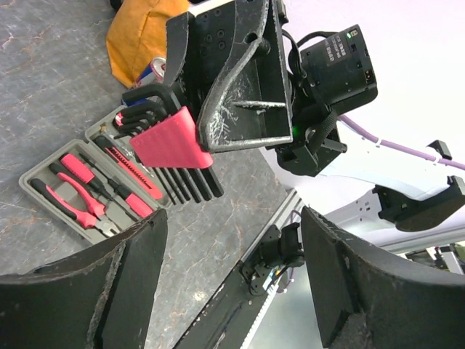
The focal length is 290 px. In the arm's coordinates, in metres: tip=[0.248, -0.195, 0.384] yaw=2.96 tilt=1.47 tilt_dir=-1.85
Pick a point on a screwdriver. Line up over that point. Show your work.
Screwdriver: pixel (71, 163)
Where the gripper would land: (49, 300)
Error right in the image ≈ -0.037 m (measured parallel to the ground, though from here the point appears right of the landing spot)
Error up in the image ≈ 0.197 m
Image right, in the arm's axes = (cos(yaw), sin(yaw)) = (cos(2.96), sin(2.96)) = (-0.984, 0.181)
Image up, in the arm's axes = (-sin(yaw), cos(yaw)) = (-0.181, -0.984)
Move = error right × image right + error up × image up = -0.037 × (-0.984, 0.181) + 0.197 × (-0.181, -0.984) = (0.001, -0.201) m
New position = tip + move = (0.248, -0.195) + (0.001, -0.201) = (0.249, -0.396) m
Distance to move = √(0.001² + (-0.201)²) = 0.201 m
Lined up to begin with (within 0.02 m)? 0.201 ≥ 0.02, so no
